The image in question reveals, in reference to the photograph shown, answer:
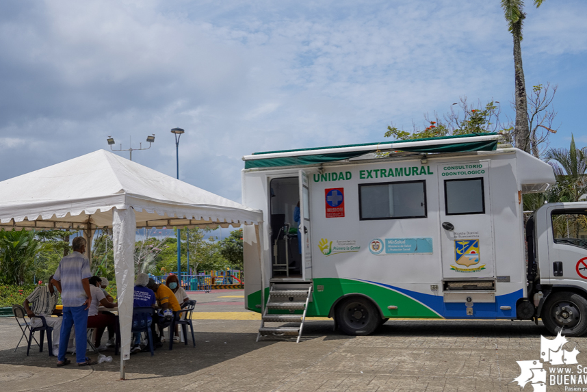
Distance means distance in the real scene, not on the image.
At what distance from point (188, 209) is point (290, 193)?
14.1 feet

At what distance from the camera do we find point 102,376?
7381mm

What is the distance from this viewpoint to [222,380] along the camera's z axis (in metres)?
6.94

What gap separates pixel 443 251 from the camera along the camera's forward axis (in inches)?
379

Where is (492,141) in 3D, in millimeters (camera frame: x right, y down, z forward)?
(3327, -904, 9411)

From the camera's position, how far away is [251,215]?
1022cm

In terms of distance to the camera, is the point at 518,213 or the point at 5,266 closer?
the point at 518,213

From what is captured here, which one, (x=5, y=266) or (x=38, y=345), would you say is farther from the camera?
(x=5, y=266)

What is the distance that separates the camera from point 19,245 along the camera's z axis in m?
19.4

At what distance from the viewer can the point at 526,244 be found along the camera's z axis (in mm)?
9683

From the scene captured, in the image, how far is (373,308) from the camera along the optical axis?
33.2 feet

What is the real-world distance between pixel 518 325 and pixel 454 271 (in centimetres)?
267

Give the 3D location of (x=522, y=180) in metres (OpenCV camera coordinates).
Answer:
(3.82, -0.25, 9.40)

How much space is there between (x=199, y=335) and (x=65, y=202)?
471 centimetres

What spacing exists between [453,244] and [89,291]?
580 cm

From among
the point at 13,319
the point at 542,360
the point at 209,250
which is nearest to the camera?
the point at 542,360

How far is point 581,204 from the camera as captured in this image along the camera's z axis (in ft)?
30.8

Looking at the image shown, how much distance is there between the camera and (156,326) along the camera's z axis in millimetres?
9902

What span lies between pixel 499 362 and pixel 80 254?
586 cm

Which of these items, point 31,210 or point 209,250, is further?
point 209,250

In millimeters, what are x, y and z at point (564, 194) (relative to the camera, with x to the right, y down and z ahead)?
(10658, -52, 22076)

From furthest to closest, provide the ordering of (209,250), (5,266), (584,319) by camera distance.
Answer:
(209,250) → (5,266) → (584,319)

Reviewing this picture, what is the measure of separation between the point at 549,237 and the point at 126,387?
6.98 metres
